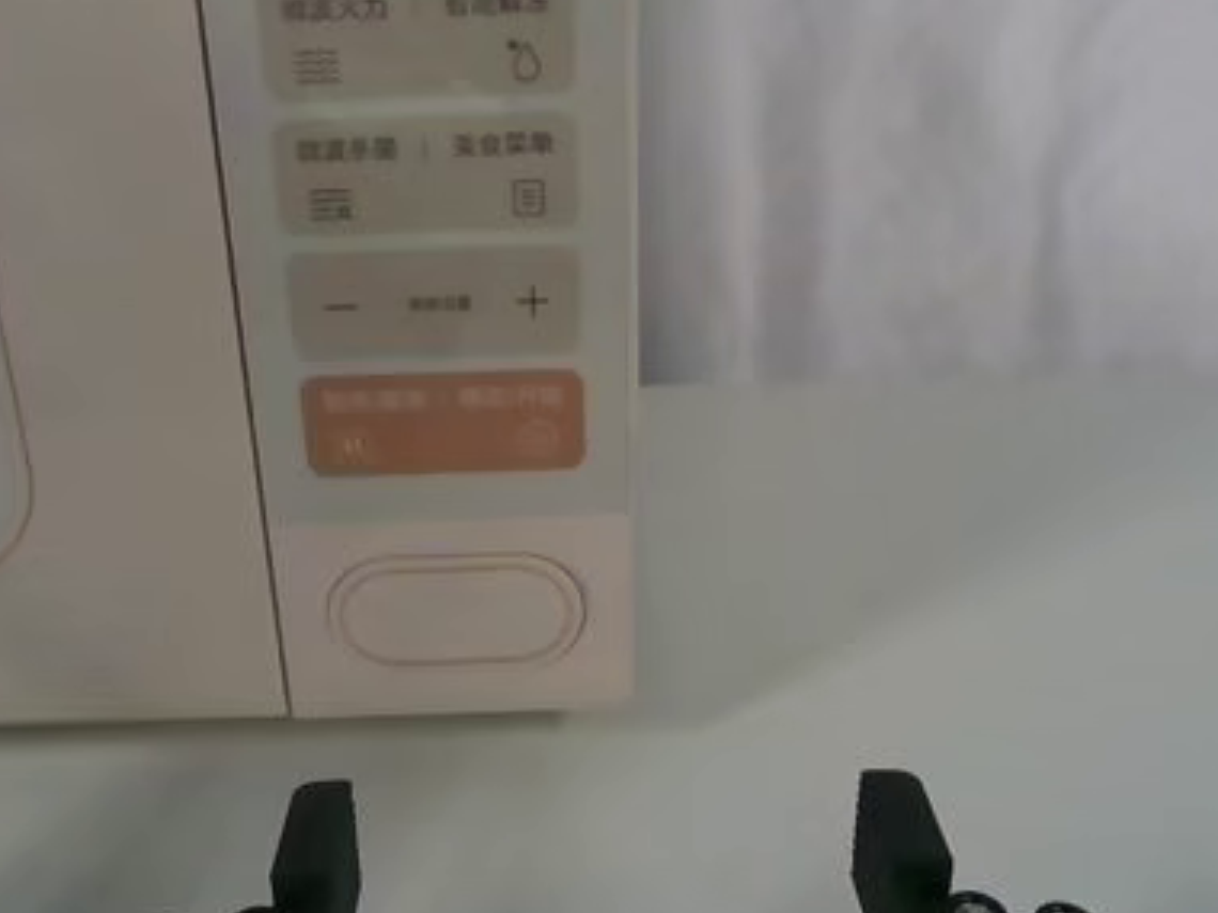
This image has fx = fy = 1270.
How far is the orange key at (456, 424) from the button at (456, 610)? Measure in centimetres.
around 4.5 cm

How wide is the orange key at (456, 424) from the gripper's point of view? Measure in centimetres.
around 2.2 cm

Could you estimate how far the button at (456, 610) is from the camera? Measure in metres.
around 0.279 m

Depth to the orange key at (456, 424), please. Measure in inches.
around 10.3 in

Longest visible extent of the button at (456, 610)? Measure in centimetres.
around 5.6 cm

